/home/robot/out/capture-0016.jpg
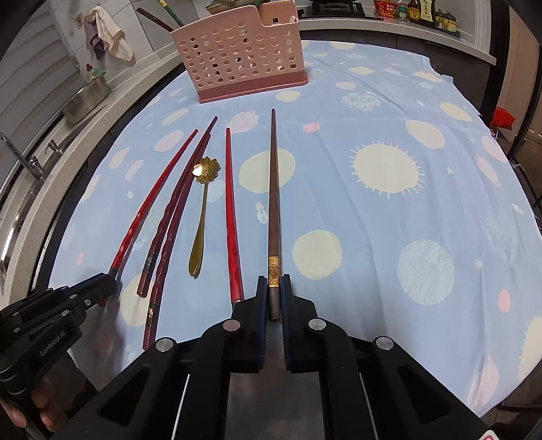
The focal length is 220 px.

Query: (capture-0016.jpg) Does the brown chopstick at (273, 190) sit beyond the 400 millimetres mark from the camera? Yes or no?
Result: no
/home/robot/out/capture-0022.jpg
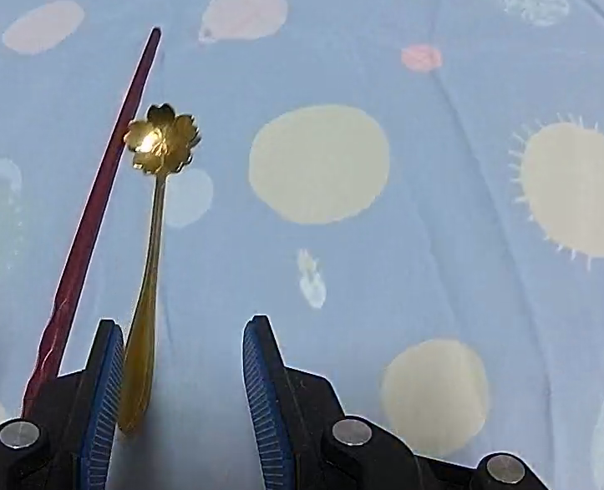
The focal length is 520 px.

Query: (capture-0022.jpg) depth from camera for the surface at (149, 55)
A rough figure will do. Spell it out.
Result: two hundred nineteen millimetres
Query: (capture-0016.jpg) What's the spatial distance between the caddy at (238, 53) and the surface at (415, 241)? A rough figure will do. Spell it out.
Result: three hundred nineteen millimetres
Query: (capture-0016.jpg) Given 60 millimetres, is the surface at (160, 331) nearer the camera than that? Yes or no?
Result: no
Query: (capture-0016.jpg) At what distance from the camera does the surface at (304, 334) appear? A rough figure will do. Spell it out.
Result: seventy-five millimetres
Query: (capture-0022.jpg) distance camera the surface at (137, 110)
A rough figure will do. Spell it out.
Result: two hundred three millimetres
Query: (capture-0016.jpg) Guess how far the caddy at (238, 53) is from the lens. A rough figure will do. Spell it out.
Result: two hundred forty-four millimetres
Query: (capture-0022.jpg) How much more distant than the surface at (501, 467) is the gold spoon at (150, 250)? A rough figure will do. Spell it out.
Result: ninety-five millimetres
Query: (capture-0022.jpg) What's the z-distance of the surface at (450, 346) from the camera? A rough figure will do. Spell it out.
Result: one hundred fifty-four millimetres
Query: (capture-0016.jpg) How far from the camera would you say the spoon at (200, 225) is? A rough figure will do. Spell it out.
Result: one hundred seventy-six millimetres
